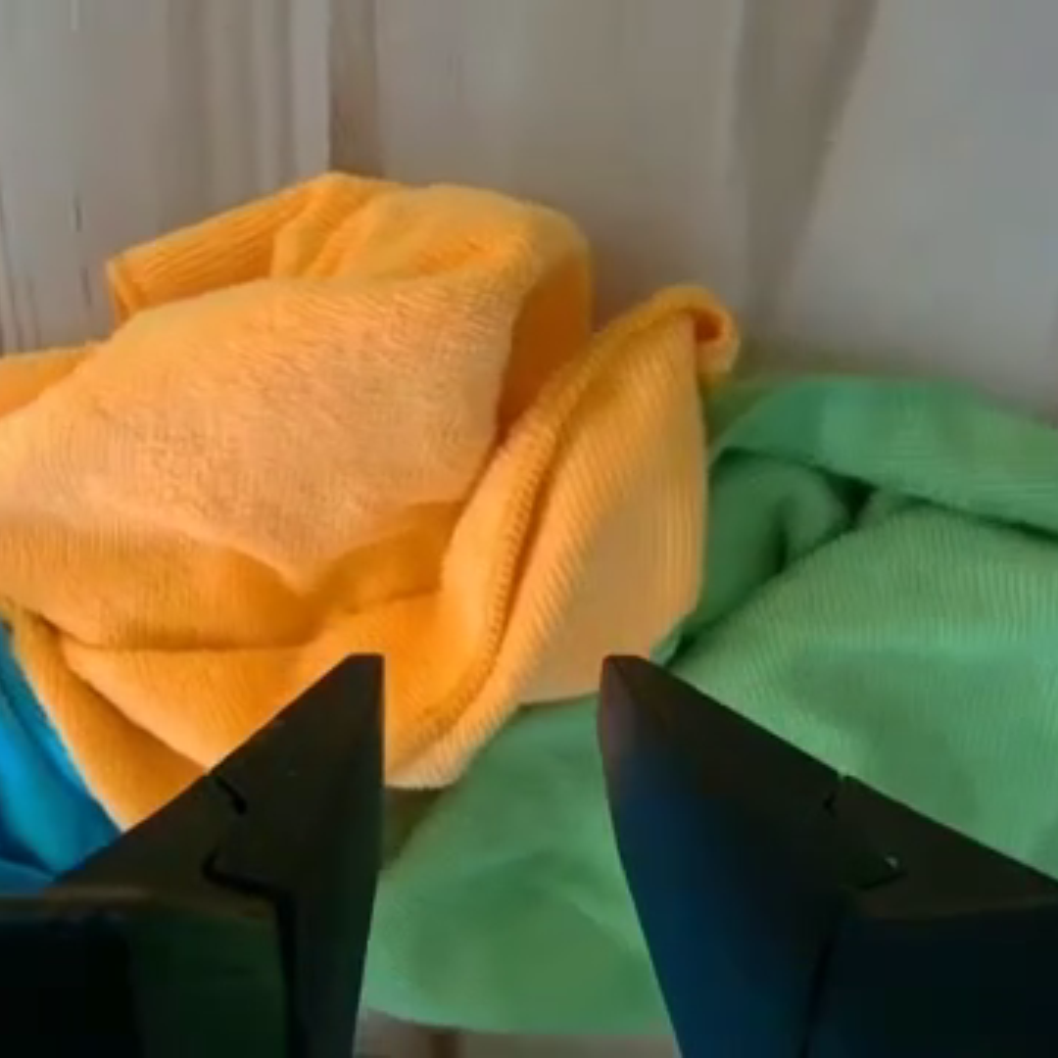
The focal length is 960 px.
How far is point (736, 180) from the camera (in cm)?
22.1
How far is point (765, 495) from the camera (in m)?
0.229
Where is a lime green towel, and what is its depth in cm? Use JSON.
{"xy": [927, 627], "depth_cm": 21.6}
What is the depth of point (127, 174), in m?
0.233
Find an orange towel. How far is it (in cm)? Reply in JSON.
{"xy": [351, 465], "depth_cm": 19.9}
